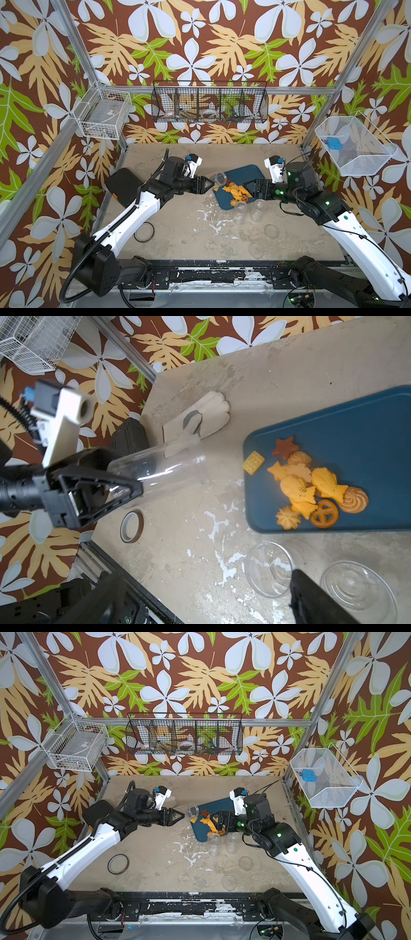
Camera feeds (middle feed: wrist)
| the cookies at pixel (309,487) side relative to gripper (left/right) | right |
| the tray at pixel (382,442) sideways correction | 29 cm to the right |
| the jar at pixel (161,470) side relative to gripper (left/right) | left |
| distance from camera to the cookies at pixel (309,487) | 32 cm |
